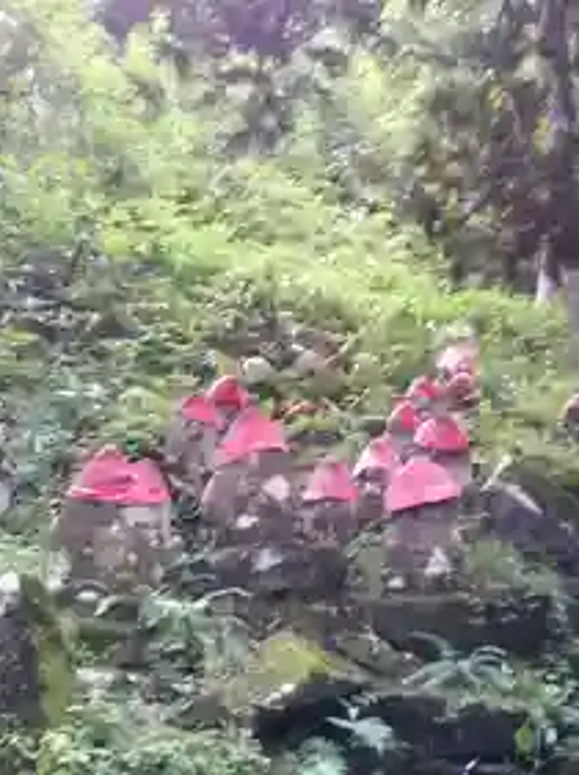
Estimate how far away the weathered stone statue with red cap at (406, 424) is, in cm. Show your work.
Edges: (413, 402), (393, 449)
True size ≈ 26.5 cm
Apparent size = √((413 - 393)² + (449 - 402)²) = 51 px
Focal length ≈ 1490 px
Distance = focal length · true size / apparent size = 1490 · 26.5 / 51 = 774.2 cm
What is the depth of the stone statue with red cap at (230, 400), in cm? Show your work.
Edges: (217, 378), (238, 414)
True size ≈ 23.4 cm
Apparent size = √((238 - 217)² + (414 - 378)²) = 42 px
Distance = focal length · true size / apparent size = 1490 · 23.4 / 42 = 830.1 cm
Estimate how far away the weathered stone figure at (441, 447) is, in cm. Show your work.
Edges: (415, 429), (471, 475)
True size ≈ 35.9 cm
Apparent size = √((471 - 415)² + (475 - 429)²) = 72 px
Distance = focal length · true size / apparent size = 1490 · 35.9 / 72 = 742.9 cm
